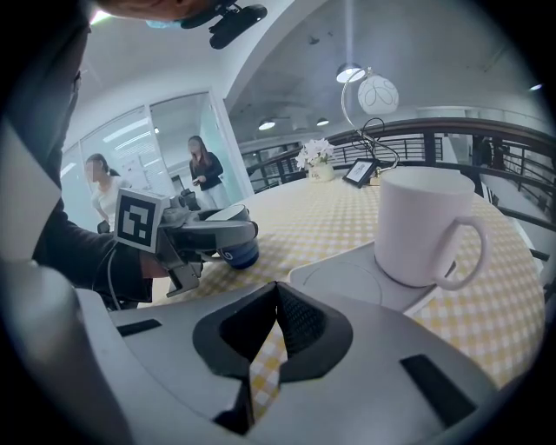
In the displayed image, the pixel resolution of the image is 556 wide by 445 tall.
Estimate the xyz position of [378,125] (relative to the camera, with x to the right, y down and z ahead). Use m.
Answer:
(0.543, -0.522, 0.525)

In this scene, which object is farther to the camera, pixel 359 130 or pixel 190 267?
pixel 359 130

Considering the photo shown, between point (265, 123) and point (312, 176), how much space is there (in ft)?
12.778

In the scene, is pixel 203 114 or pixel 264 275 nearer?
pixel 264 275

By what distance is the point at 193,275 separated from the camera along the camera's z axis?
0.154m

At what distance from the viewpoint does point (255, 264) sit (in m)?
0.207

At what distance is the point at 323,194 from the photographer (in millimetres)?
422

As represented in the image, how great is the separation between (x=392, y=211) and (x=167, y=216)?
225 mm

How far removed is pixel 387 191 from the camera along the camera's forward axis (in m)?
0.085

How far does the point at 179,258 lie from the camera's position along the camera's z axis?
0.131 meters

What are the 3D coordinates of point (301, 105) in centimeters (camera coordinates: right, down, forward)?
(73.2, -370.7, 341.6)

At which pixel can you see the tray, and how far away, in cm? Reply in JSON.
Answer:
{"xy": [347, 279], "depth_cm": 11.7}

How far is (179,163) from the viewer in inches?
122.70

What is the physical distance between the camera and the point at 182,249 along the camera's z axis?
13.3cm

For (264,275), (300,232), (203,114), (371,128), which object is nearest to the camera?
(264,275)

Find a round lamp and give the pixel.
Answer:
(375, 93)

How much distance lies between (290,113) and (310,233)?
15.816 feet

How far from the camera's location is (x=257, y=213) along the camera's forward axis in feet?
1.449

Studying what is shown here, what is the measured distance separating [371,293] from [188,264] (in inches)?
8.21
